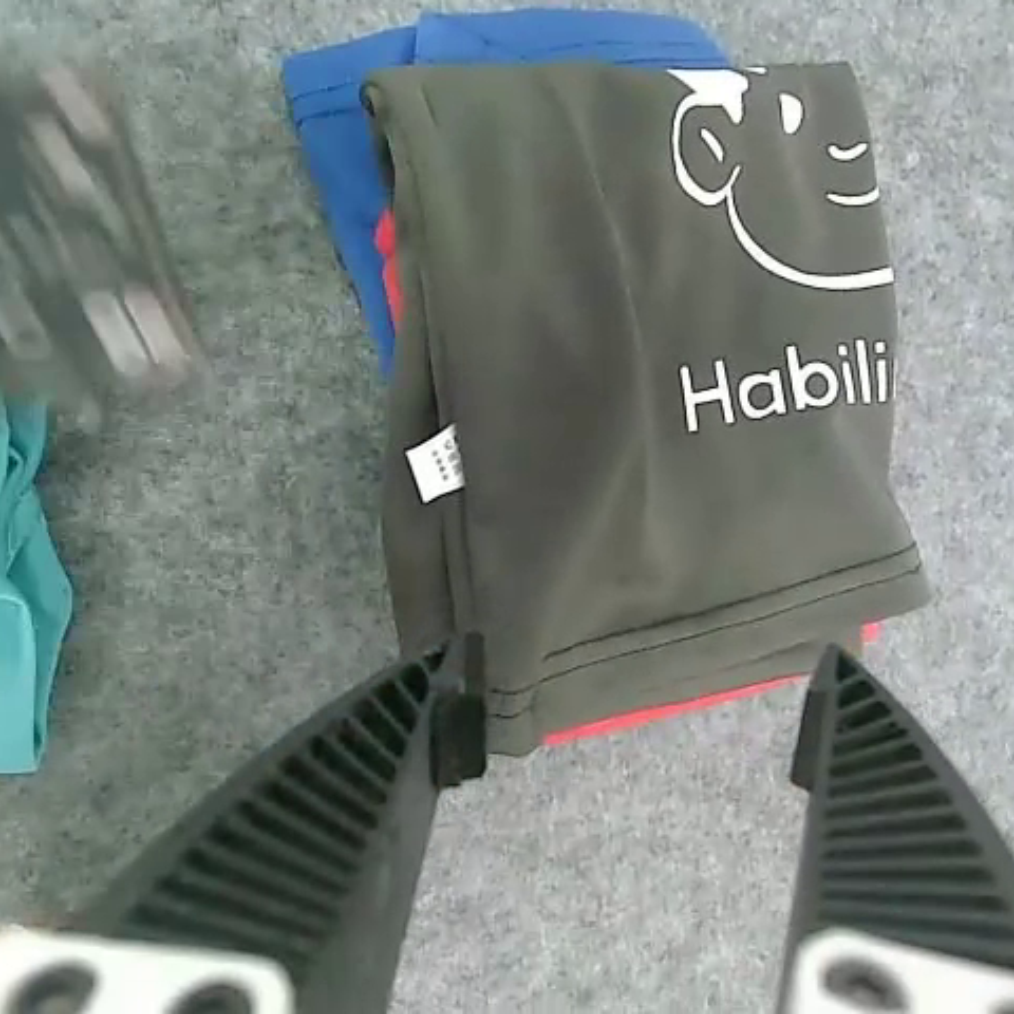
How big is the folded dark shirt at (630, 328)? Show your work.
Physical size ≈ 17.6 cm
Opposite edges: (603, 62), (669, 703)
Apparent size = √((669 − 603)² + (703 − 62)²) = 644 px
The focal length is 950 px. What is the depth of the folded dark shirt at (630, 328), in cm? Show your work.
Depth = focal length × physical size ÷ apparent size = 950 × 17.6 ÷ 644 = 26.0 cm
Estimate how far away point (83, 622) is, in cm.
26.4
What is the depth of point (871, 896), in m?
0.085
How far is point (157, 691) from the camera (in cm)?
27.1
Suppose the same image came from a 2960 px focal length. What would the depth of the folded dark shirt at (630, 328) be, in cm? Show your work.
Depth = focal length × physical size ÷ apparent size = 2960 × 17.6 ÷ 644 = 80.9 cm
